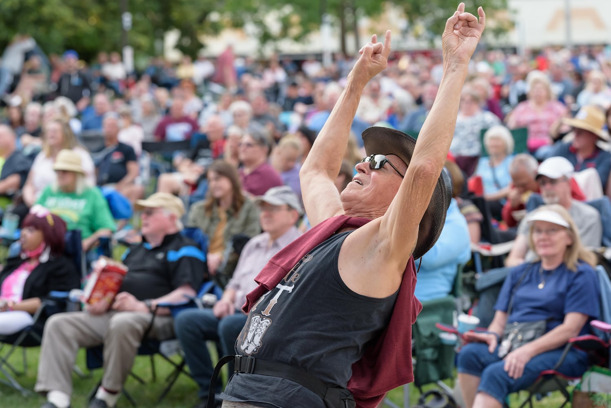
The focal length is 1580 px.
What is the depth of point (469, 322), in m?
9.648
